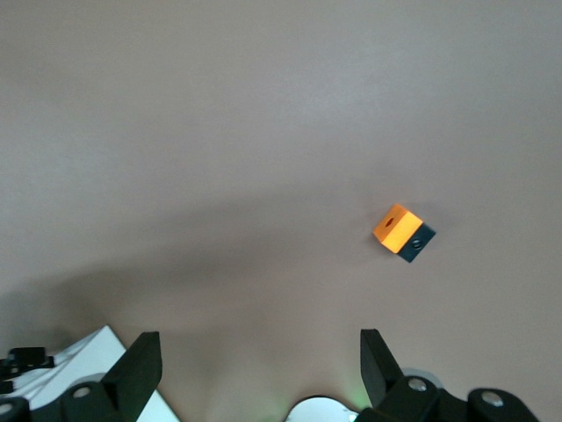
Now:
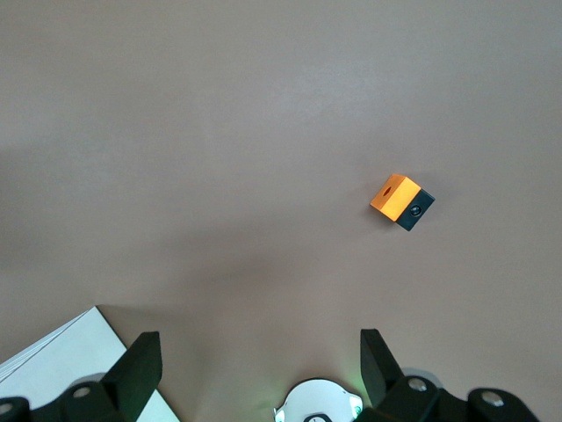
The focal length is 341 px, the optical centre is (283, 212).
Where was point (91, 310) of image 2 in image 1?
[104, 329]
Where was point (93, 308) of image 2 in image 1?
[105, 326]
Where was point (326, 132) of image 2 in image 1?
[330, 162]
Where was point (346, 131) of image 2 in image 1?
[350, 162]
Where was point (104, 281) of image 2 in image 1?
[115, 301]
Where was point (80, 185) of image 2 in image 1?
[92, 211]
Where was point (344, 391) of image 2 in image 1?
[345, 409]
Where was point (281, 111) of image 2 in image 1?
[286, 142]
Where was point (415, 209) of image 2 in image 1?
[416, 242]
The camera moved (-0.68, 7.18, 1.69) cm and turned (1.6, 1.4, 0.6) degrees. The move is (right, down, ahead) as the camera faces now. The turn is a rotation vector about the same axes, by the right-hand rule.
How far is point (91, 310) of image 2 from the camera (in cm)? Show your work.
In image 1: (104, 329)
Lens distortion: small
Without the rotation = (104, 329) rotated by (-1.6, -1.4, -0.6) degrees = (93, 343)
Parallax in y = 343 - 310 = 33 px
Pixels from centre = 343 - 212 = 131 px
Depth = (focal length * move down - pixels from centre * move ahead) / parallax = (341 * 7.18 - 131 * 1.69) / 33 = (2448.38 - 221.39) / 33 = 2226.99 / 33 = 67.5 cm
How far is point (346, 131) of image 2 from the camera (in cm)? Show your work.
In image 1: (350, 162)
Lens distortion: small
Without the rotation = (350, 162) rotated by (-1.6, -1.4, -0.6) degrees = (341, 171)
Parallax in y = 171 - 131 = 40 px
Pixels from centre = 171 - 212 = -41 px
Depth = (focal length * move down - pixels from centre * move ahead) / parallax = (341 * 7.18 - (-41) * 1.69) / 40 = (2448.38 - (-69.29)) / 40 = 2517.67 / 40 = 62.9 cm
